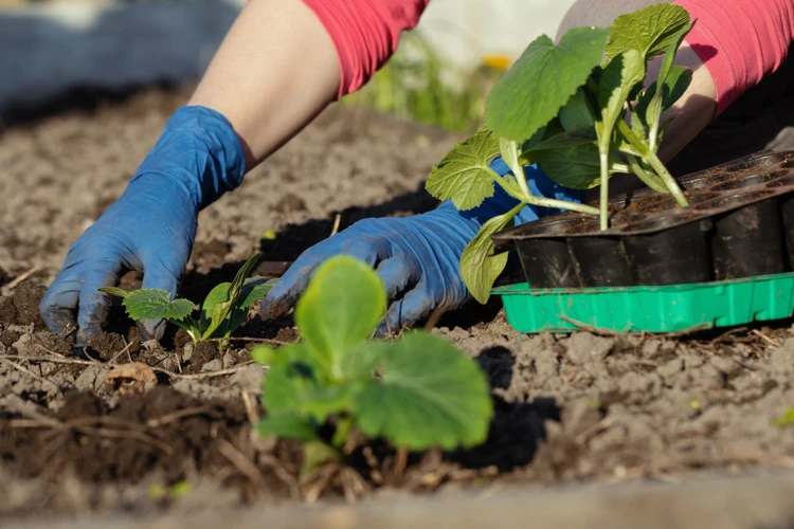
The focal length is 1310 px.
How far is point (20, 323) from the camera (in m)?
0.896
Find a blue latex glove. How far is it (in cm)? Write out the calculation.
Location: (413, 254)
Opposite edges: (260, 311), (581, 194)
Size in pixels = √((581 - 260)² + (311 - 194)²) = 342 px
Actual size ≈ 21.7 cm
Distance = focal length · actual size / size in pixels = 1310 · 21.7 / 342 = 83.1 cm
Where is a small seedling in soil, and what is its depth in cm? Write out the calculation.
Location: (366, 375)
Opposite edges: (258, 347), (489, 421)
Size in pixels = √((489 - 258)² + (421 - 347)²) = 243 px
Actual size ≈ 11.4 cm
Distance = focal length · actual size / size in pixels = 1310 · 11.4 / 243 = 61.5 cm
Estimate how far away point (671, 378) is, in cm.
73.4
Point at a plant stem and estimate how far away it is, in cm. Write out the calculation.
Location: (653, 162)
Opposite edges: (618, 121), (688, 204)
Size in pixels = √((688 - 618)² + (204 - 121)²) = 109 px
Actual size ≈ 6.4 cm
Distance = focal length · actual size / size in pixels = 1310 · 6.4 / 109 = 76.9 cm
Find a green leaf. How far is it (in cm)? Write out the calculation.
Location: (427, 397)
Opposite edges: (356, 396), (490, 398)
Size in pixels = √((490 - 356)² + (398 - 396)²) = 134 px
Actual size ≈ 6.2 cm
Distance = focal length · actual size / size in pixels = 1310 · 6.2 / 134 = 60.6 cm
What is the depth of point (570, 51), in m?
0.708
